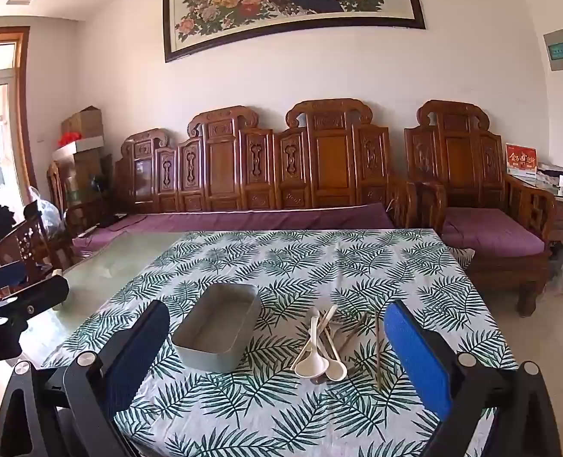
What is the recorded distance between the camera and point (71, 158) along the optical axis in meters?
1.577

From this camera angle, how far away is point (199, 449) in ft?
0.847

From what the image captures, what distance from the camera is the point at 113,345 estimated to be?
0.244ft

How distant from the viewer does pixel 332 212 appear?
1449 mm

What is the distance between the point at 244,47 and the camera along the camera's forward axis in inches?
57.17

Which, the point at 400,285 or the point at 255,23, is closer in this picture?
the point at 400,285

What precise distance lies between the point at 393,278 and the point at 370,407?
1.213ft

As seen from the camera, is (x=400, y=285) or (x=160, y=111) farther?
(x=160, y=111)

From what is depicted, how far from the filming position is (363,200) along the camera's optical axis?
4.925ft

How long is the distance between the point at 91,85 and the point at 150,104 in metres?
0.890

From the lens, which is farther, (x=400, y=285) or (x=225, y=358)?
(x=400, y=285)

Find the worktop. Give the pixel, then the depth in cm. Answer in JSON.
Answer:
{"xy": [278, 434], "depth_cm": 28.6}

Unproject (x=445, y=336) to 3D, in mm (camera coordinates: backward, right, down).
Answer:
(-406, 314, 206)

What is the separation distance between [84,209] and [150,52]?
52.80 inches

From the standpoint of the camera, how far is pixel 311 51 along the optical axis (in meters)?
1.382

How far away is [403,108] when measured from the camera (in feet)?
4.509

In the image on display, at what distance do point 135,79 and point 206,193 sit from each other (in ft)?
3.942

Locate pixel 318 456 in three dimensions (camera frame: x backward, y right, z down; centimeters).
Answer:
(-24.7, 4.9, 29.7)

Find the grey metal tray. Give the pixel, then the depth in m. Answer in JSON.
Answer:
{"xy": [216, 326], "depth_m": 0.522}
